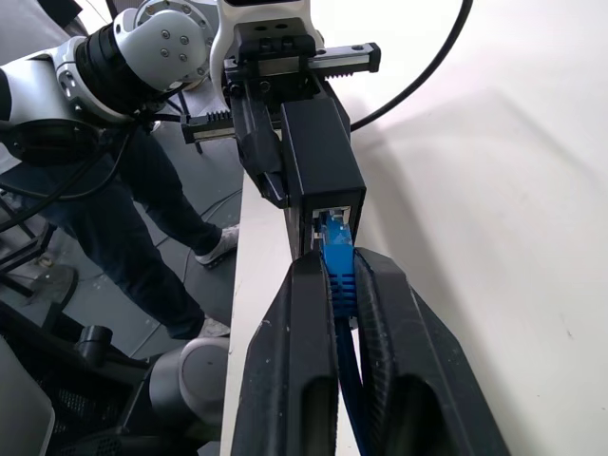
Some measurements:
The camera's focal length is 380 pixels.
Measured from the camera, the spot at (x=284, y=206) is 13.4 cm away.
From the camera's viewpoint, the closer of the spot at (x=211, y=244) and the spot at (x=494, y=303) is the spot at (x=494, y=303).
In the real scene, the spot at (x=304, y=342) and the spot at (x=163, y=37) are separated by 23.2 cm, point to point.
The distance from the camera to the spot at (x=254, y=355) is 6.5 cm.
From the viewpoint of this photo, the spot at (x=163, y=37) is 22.9 cm away.
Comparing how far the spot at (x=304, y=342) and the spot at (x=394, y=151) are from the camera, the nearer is the spot at (x=304, y=342).
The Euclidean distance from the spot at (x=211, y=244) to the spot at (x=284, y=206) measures 109.8 cm.
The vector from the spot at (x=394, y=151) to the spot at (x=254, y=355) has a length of 23.9 cm.
